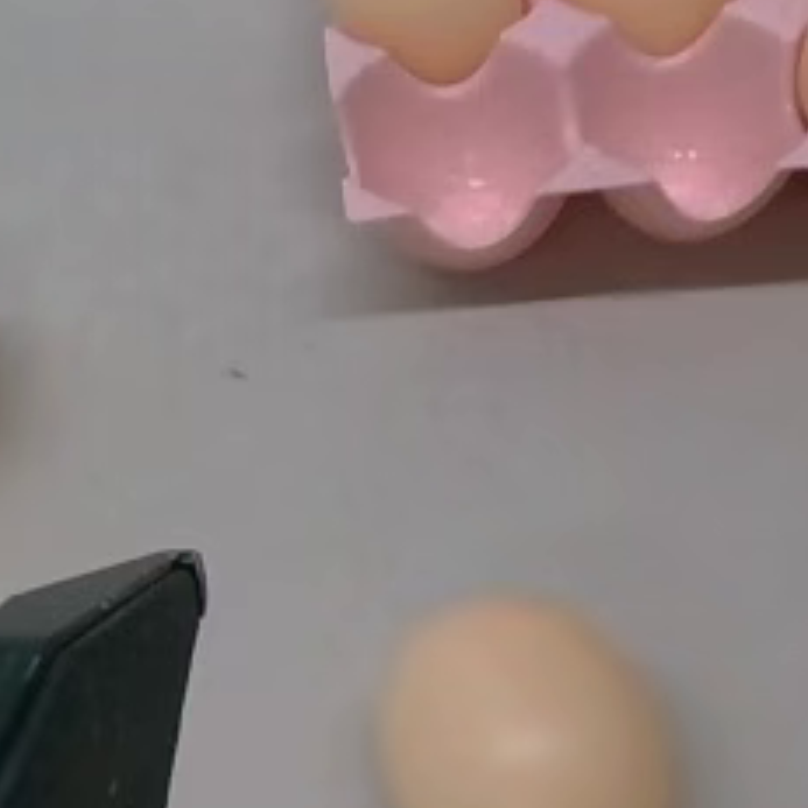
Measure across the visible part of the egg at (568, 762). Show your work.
Actual size ≈ 3.9 cm
Endpoints: (383, 762), (673, 762)
Apparent size = 673 - 383 = 290 px
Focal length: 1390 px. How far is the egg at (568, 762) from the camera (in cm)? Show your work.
Depth = focal length * actual size / apparent size = 1390 * 3.9 / 290 = 18.7 cm
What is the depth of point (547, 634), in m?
0.189
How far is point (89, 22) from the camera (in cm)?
32.0
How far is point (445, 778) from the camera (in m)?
0.179
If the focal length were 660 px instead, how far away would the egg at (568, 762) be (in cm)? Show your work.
Depth = focal length * actual size / apparent size = 660 * 3.9 / 290 = 8.9 cm
